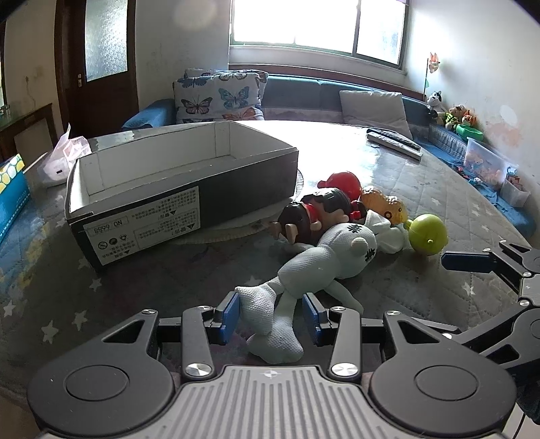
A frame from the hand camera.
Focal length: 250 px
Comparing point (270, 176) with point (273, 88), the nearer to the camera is point (270, 176).
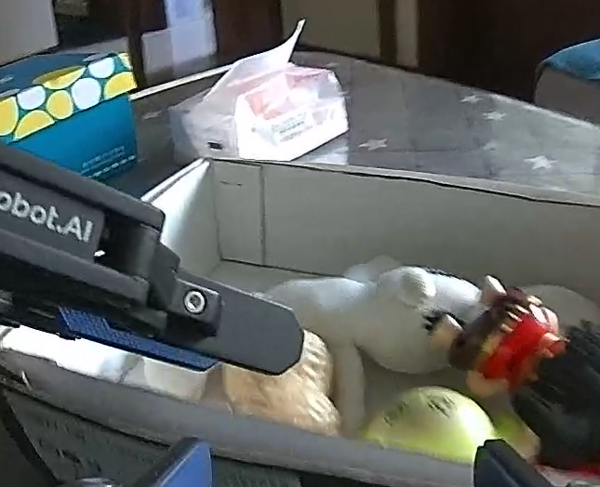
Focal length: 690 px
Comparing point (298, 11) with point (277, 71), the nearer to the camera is point (277, 71).
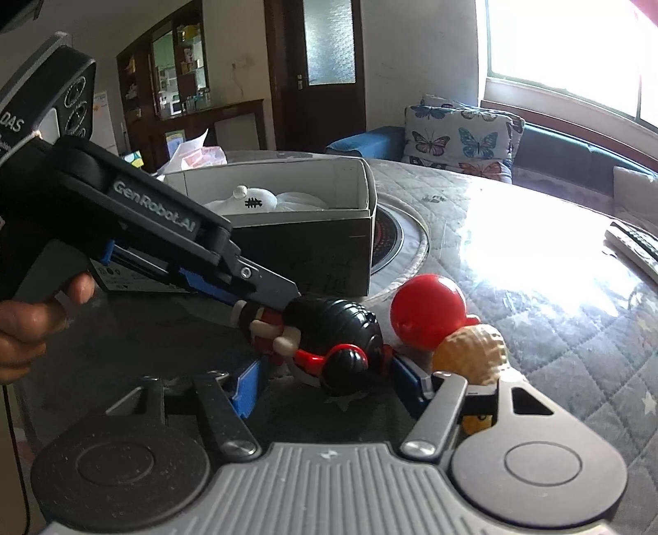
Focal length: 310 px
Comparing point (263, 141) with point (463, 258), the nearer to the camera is point (463, 258).
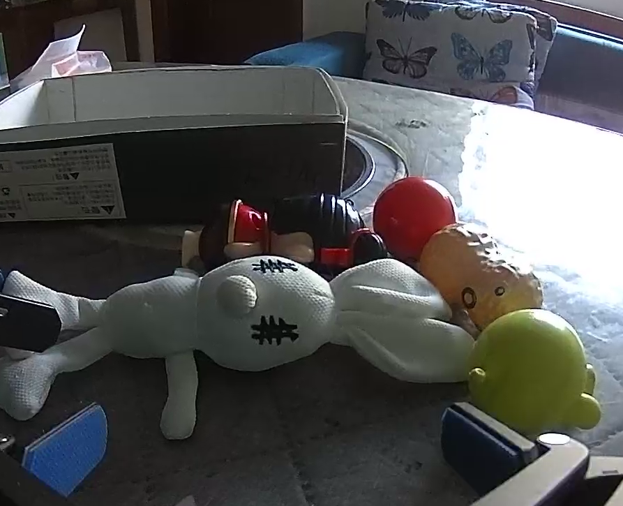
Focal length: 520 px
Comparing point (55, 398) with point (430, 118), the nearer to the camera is point (55, 398).
